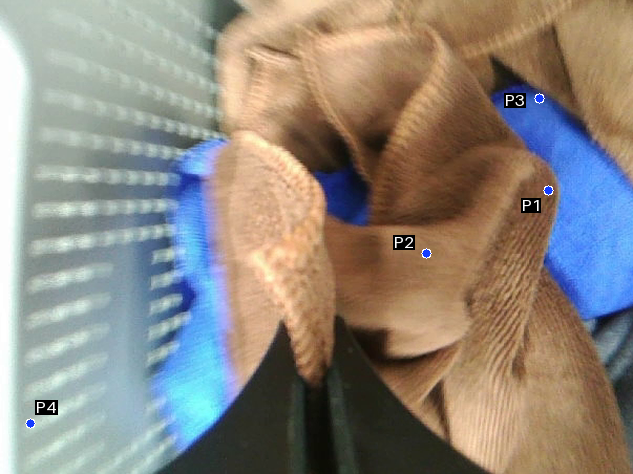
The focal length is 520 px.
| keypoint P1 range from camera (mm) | 158 |
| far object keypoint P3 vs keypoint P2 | keypoint P3 |
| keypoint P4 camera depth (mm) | 143 |
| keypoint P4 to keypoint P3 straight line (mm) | 198 |
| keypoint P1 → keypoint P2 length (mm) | 45 |
